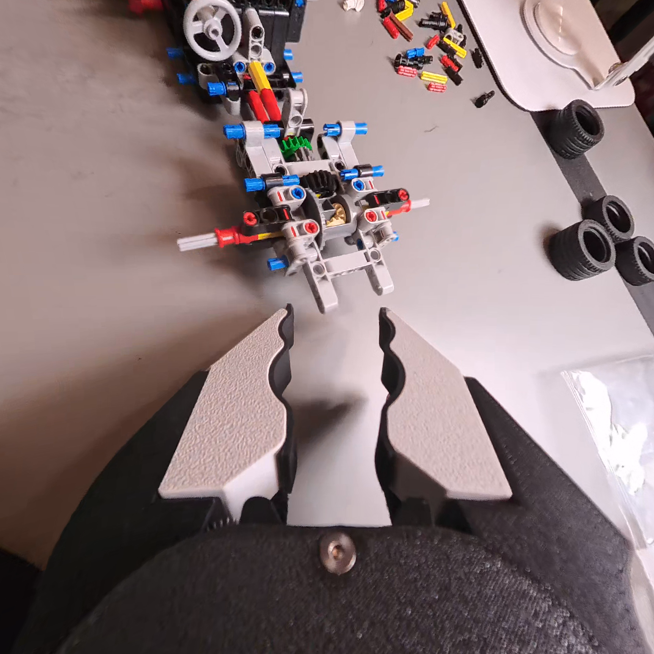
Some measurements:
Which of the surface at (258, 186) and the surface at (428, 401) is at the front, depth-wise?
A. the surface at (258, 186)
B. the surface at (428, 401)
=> B. the surface at (428, 401)
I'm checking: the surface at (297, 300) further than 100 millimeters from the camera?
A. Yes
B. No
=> A. Yes
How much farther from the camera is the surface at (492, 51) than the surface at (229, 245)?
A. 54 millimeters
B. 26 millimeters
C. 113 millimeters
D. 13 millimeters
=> C. 113 millimeters
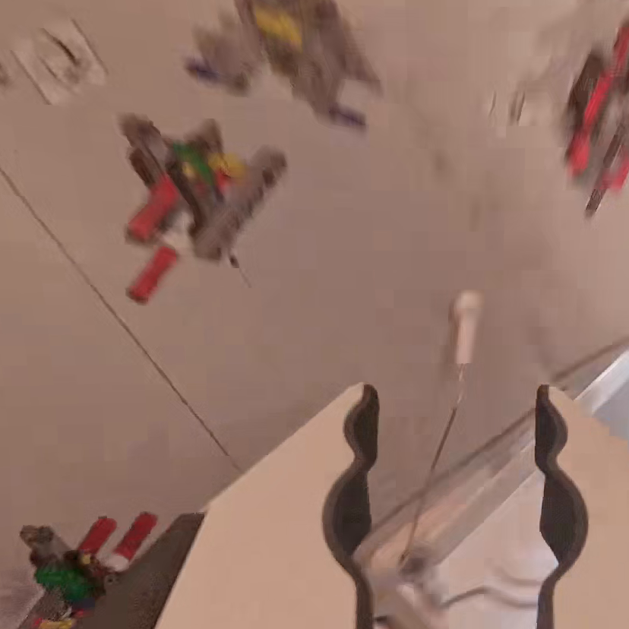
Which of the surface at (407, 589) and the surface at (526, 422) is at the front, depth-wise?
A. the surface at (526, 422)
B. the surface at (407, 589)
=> A. the surface at (526, 422)
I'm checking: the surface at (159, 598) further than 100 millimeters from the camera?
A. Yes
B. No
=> B. No
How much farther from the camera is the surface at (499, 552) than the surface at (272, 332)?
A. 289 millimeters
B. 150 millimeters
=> B. 150 millimeters
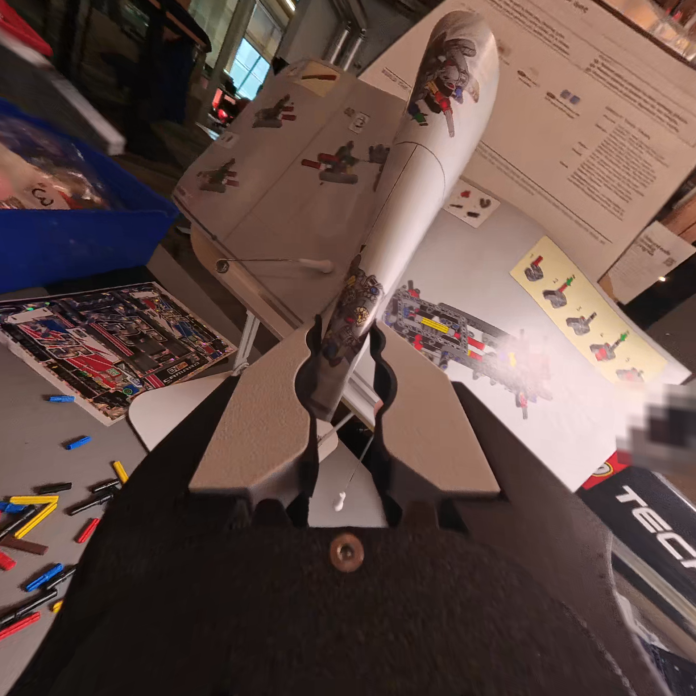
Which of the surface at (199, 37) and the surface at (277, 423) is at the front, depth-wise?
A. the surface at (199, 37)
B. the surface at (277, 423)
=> B. the surface at (277, 423)
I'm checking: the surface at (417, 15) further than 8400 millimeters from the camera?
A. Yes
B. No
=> B. No
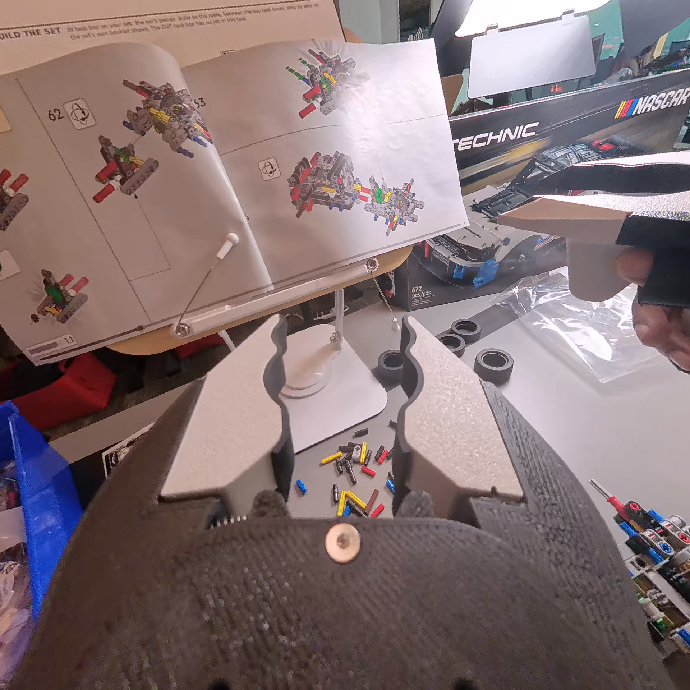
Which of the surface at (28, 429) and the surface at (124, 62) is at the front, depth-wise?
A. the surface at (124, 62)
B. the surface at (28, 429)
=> A. the surface at (124, 62)
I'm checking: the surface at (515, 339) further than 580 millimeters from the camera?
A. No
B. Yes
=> A. No
